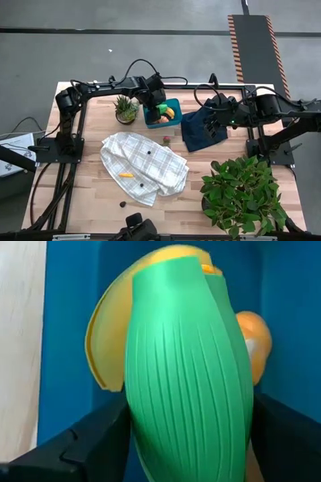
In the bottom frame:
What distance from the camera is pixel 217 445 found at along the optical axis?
3.34 inches

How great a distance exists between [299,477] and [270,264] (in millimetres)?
147

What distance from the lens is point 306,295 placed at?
5.74 inches

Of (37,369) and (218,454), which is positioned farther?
(37,369)

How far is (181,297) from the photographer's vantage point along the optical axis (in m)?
0.086

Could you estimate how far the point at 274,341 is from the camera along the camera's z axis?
0.174 meters

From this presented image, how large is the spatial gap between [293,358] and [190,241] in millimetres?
99

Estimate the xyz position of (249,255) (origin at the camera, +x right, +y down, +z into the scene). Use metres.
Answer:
(0.058, -0.069, 0.187)

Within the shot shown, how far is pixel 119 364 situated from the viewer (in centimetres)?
15.7

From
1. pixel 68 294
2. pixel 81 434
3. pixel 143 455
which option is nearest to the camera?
pixel 81 434

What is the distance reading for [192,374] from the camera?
0.269 feet

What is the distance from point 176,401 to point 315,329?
9.4 cm

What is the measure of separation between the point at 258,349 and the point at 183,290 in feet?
0.269

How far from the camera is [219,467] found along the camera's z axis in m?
0.087

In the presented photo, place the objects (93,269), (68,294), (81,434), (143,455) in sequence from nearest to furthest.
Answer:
1. (81,434)
2. (143,455)
3. (68,294)
4. (93,269)

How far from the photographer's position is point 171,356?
0.272 feet

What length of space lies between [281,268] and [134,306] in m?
0.115

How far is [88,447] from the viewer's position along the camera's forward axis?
65mm

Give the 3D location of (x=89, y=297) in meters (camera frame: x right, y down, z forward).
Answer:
(-0.040, -0.036, 0.165)

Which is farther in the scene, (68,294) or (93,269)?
(93,269)

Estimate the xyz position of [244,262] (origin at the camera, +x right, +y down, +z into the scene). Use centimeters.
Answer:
(5.5, -6.5, 18.7)

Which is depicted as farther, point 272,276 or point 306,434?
point 272,276

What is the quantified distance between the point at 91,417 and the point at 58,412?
50 mm
